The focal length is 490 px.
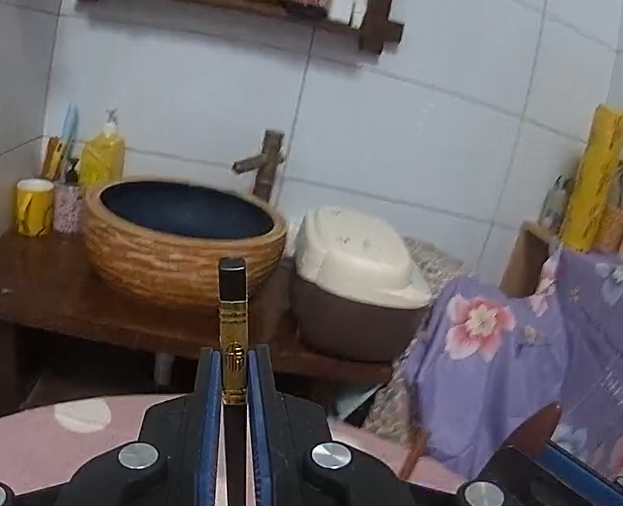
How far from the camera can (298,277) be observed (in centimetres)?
79.0

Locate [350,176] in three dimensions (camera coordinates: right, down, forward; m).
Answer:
(0.097, -0.185, 1.183)

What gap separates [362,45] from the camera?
3.431ft

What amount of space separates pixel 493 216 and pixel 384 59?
0.515m

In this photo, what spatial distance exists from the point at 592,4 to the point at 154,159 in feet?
4.185

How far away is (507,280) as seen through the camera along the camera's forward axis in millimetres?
1339

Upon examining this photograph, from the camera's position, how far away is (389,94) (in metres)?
1.121

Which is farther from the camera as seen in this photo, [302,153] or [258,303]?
[302,153]

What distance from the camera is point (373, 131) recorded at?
1.150 metres

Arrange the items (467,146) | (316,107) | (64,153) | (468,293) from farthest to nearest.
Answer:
(467,146), (316,107), (64,153), (468,293)

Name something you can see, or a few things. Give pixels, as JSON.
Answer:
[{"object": "dark chopstick", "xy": [234, 340]}]

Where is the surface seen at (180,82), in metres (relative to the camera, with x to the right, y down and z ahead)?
(-0.289, -0.387, 1.035)

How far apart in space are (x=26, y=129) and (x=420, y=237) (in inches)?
39.15

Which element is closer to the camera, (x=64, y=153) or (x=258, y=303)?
(x=258, y=303)

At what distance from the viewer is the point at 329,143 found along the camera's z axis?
3.761 ft

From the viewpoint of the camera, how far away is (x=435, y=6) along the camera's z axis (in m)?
1.057

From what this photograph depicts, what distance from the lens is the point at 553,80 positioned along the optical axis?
45.95 inches

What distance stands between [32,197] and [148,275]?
15.09 inches
